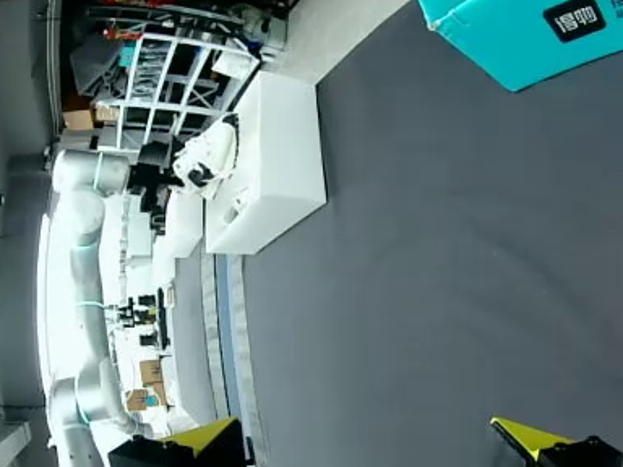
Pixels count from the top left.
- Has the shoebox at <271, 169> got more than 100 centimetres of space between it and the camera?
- No.
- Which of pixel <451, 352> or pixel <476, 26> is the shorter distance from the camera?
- Pixel <476, 26>.
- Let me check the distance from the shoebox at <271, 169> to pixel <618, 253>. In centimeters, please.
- 53.8 centimetres.
